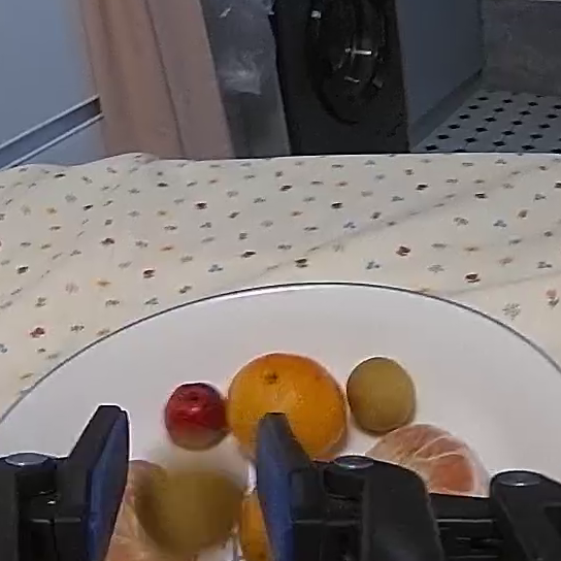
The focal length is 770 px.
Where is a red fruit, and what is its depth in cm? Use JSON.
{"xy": [193, 416], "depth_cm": 28.4}
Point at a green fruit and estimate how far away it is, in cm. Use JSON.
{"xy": [382, 397], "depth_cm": 26.8}
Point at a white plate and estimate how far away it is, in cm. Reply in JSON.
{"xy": [485, 383], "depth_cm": 25.8}
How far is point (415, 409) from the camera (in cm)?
27.3
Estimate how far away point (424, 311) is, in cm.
28.8
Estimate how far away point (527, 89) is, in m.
2.58
